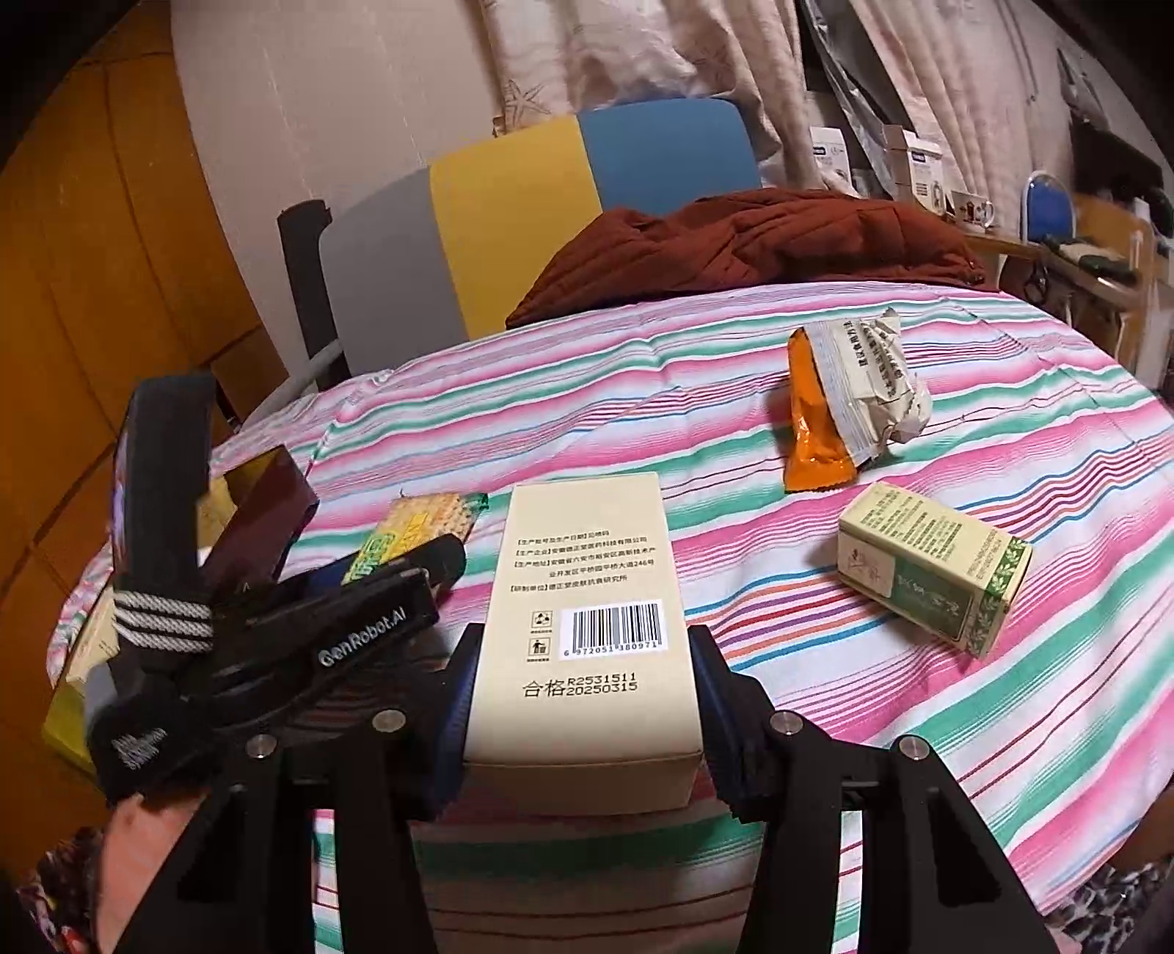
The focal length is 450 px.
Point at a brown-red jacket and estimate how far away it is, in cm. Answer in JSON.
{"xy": [761, 243], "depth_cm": 40.9}
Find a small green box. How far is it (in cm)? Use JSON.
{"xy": [932, 567], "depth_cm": 10.8}
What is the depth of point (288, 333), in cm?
128.2
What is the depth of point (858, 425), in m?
0.178
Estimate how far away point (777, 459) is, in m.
0.217
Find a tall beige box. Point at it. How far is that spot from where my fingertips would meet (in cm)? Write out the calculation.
Where the fingertips would meet: at (588, 639), depth ≈ 12.9 cm
Tall beige box: at (582, 610), depth ≈ 10.8 cm
Forward = object depth - fingertip depth = 10.8 - 12.9 = -2.1 cm
Right of the fingertips ≈ -0.2 cm
Down from the fingertips ≈ -1.3 cm
Total distance = √(forward² + right² + down²) = √((-2.1)² + (-0.2)² + (-1.3)²) = 2.5 cm
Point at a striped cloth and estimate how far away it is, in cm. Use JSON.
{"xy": [734, 337], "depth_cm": 34.2}
